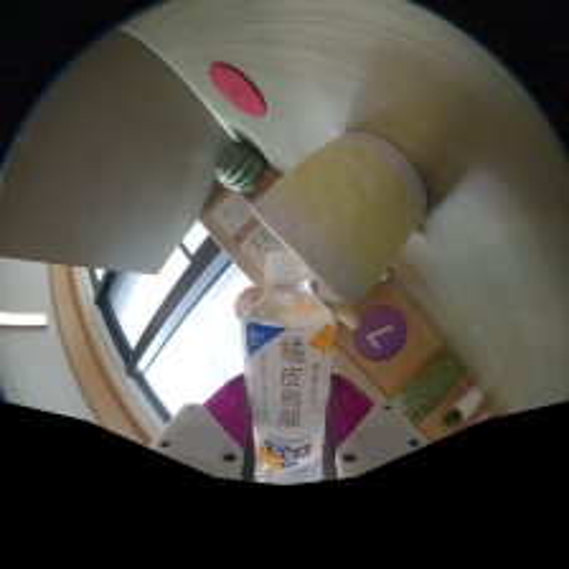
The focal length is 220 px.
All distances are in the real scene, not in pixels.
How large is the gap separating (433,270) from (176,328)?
4.794ft

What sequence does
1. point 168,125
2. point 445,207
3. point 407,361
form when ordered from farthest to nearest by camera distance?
point 407,361, point 168,125, point 445,207

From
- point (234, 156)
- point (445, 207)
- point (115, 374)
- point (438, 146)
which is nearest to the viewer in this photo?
point (438, 146)

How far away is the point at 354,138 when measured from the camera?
10.4 cm

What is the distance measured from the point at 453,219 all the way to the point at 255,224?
424 mm

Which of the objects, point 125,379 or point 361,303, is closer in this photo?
point 361,303

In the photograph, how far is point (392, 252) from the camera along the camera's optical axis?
0.390ft

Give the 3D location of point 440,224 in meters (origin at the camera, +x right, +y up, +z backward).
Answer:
(0.105, 0.040, -0.118)

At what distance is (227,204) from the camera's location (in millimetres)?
497

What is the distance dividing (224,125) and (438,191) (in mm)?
403

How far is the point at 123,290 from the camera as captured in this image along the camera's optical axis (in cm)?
142.7

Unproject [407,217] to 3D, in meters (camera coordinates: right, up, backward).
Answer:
(0.069, 0.038, -0.108)

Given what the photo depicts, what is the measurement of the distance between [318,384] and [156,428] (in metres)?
1.720

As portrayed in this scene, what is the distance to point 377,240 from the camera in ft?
0.350

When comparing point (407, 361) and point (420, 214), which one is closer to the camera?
point (420, 214)

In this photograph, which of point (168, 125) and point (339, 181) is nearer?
point (339, 181)

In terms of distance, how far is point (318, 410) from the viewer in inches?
4.31

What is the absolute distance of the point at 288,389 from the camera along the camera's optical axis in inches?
4.15

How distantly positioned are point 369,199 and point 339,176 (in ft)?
0.063

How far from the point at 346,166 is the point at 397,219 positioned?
3.9 centimetres

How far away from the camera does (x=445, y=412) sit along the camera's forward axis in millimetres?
310

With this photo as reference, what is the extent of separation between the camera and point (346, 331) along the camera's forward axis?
430 millimetres

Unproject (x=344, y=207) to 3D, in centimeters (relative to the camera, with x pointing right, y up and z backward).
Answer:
(2.8, 3.7, -10.0)
